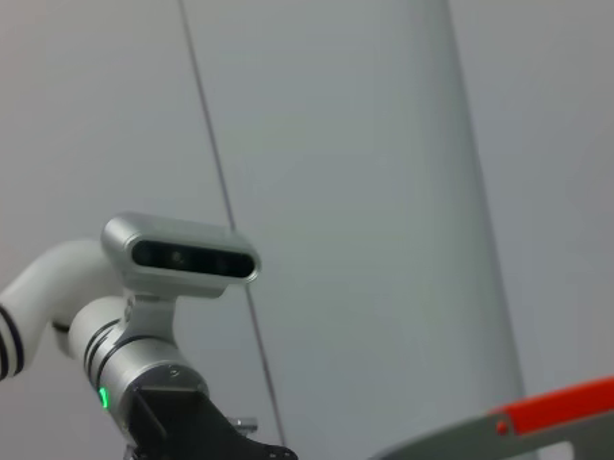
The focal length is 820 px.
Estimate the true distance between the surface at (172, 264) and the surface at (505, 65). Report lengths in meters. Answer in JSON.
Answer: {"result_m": 0.446}
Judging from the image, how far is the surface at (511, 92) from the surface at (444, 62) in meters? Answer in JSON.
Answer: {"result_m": 0.111}
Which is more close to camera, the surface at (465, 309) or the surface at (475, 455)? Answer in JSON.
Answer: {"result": "surface at (475, 455)"}
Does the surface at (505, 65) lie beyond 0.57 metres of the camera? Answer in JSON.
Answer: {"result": true}
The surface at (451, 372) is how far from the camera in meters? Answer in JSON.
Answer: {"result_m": 0.935}
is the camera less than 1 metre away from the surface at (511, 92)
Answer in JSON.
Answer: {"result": true}
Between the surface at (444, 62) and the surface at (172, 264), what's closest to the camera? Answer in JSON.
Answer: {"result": "surface at (172, 264)"}
